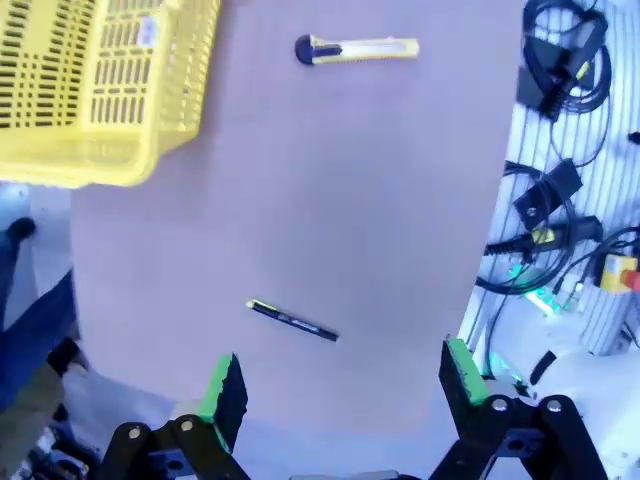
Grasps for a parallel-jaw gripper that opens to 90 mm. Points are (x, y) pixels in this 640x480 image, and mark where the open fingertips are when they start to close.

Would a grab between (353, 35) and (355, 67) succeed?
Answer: Yes

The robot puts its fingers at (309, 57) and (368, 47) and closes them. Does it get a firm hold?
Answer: No

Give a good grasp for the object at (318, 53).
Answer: [[356, 69], [357, 31]]

